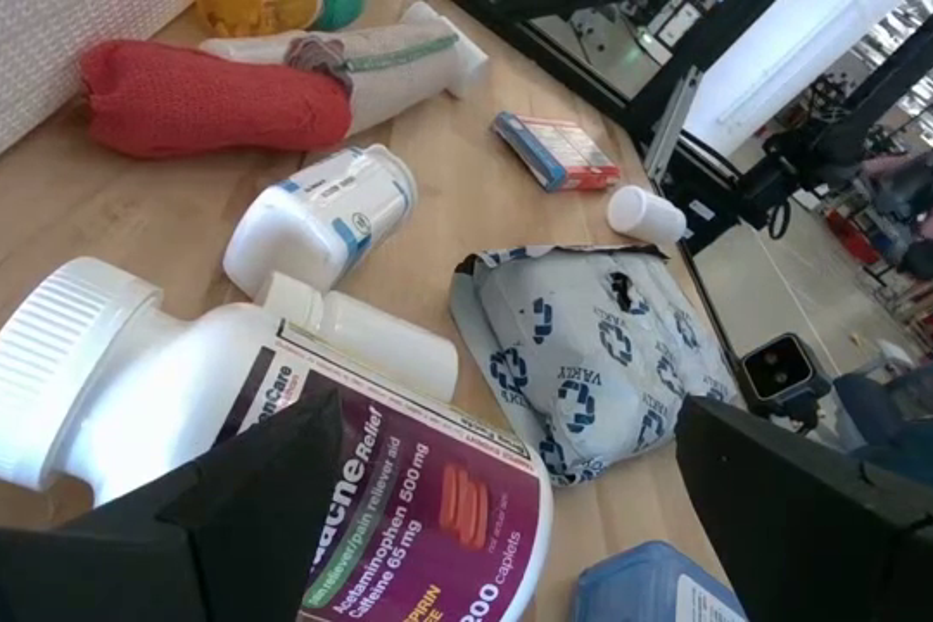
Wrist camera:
Prompt: Follow the gripper's pointing line: does it get within 3 cm of the white plastic pill bottle near (325,215)? Yes or no?
Response: no

Prompt: Is the red bandage roll near (184,102) less than 40 cm from the gripper's fingertips? Yes or no?
Response: yes

Prompt: How far in front of the end effector tip, along its axis, is the white plastic pill bottle near (325,215) in centimetres?
Response: ~11.6 cm

